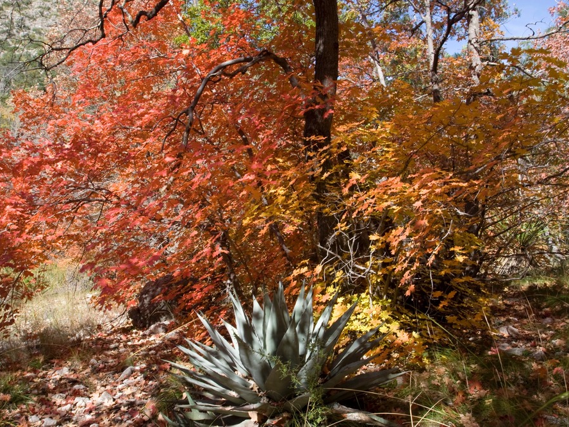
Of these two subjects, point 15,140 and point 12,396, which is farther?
point 15,140

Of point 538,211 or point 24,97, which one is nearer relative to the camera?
point 538,211

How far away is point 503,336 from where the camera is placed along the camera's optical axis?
4.39m

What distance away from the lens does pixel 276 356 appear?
8.36 feet

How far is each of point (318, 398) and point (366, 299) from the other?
1483 mm

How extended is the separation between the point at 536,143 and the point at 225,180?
3022 mm

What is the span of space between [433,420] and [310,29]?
440 cm

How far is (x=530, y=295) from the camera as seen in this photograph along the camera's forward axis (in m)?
5.39

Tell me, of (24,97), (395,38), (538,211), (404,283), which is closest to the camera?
(404,283)

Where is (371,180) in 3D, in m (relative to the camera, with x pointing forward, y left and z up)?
(4.20, -0.87, 0.33)

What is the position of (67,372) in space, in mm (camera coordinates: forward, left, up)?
(4936, 2555, -1875)

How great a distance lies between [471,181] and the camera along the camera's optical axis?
329 centimetres

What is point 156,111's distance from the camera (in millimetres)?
4599

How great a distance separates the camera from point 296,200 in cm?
408

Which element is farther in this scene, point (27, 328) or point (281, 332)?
point (27, 328)

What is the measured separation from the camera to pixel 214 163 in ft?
12.4

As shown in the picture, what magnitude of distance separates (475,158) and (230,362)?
2.52 metres

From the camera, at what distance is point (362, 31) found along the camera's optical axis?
4805 millimetres

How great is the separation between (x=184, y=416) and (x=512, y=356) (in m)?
2.82

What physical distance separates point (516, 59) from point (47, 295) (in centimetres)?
937

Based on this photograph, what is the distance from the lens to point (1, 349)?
18.1 ft

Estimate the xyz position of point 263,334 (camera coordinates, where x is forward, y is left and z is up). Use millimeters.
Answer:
(3018, 155, -876)

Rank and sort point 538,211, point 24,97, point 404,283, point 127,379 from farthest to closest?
1. point 24,97
2. point 538,211
3. point 127,379
4. point 404,283
